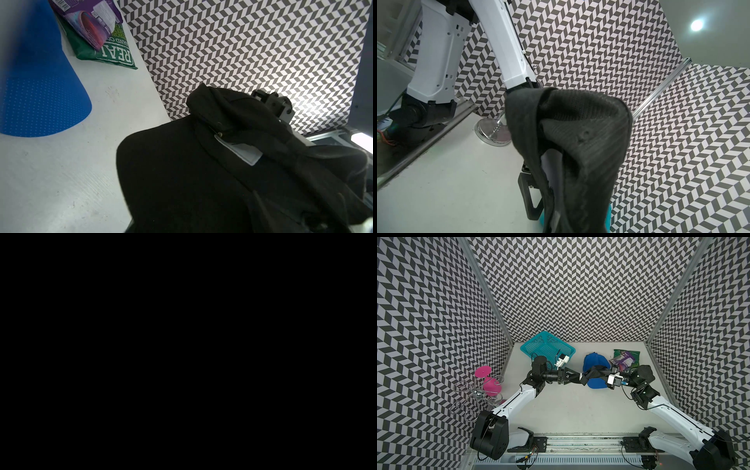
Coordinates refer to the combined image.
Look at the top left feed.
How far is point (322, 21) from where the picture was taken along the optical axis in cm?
52.0

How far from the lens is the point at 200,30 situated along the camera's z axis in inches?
22.32

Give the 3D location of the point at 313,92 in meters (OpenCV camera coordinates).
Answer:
(0.578, -0.145, 0.645)

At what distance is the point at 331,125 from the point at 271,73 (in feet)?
1.582

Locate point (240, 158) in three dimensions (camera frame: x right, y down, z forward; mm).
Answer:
(41, 30, 120)

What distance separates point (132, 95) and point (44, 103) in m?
0.288

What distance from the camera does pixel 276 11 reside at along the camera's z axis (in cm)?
51.7

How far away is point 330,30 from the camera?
0.532 metres

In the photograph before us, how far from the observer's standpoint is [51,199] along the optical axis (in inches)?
8.46

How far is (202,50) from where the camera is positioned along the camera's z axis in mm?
602

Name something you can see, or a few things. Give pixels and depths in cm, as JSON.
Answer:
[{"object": "green bag", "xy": [113, 54], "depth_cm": 36.7}]

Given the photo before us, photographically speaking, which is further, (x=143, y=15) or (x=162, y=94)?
(x=162, y=94)

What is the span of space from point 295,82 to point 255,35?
286mm

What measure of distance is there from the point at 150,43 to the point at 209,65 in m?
0.290

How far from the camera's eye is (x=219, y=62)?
617mm

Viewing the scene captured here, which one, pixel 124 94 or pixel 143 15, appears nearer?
pixel 124 94

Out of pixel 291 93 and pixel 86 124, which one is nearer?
pixel 86 124

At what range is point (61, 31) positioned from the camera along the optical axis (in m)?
0.288
